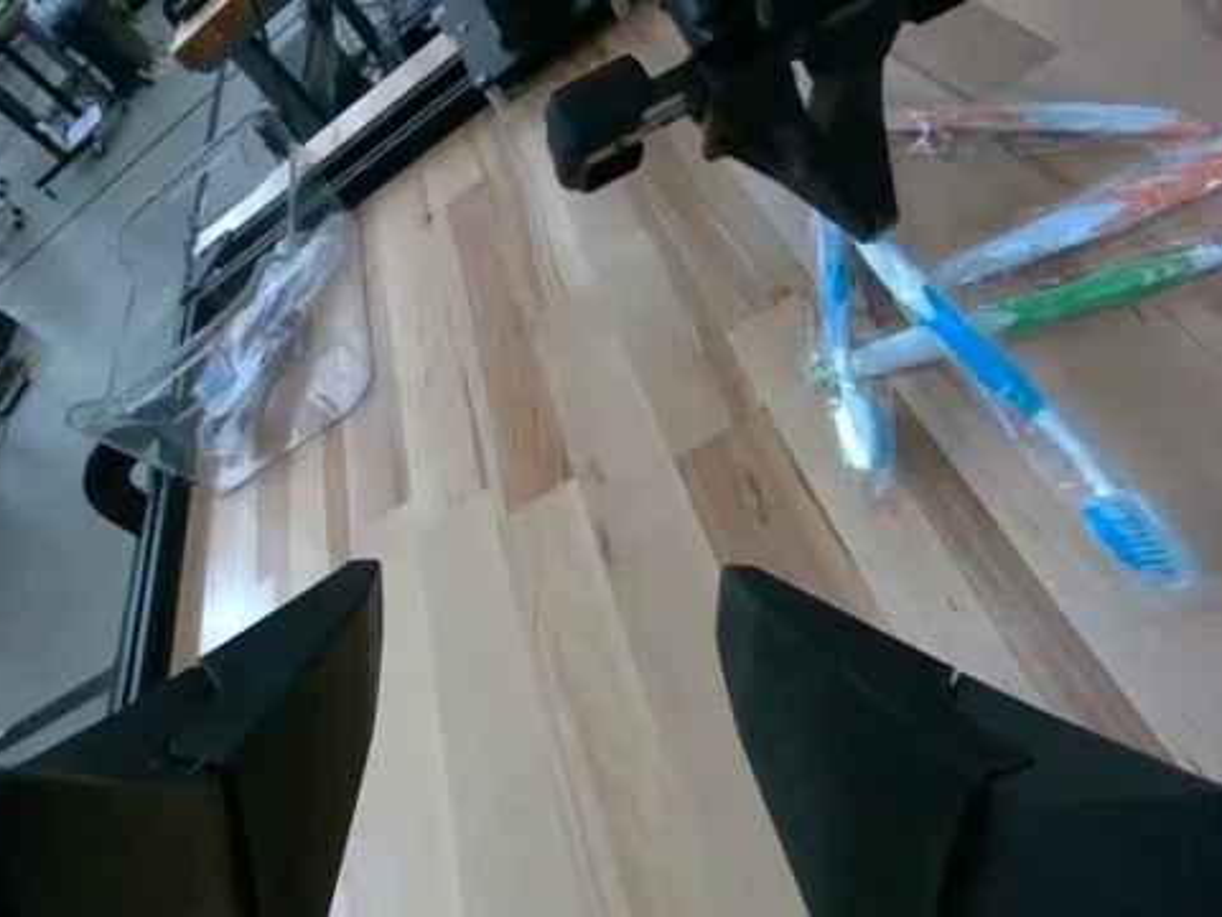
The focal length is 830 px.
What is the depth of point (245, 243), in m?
0.725
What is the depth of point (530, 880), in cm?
29.3
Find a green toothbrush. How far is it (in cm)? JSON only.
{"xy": [1113, 289], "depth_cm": 27.8}
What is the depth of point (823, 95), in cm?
31.3
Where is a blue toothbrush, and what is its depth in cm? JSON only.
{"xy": [1126, 526], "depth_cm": 24.1}
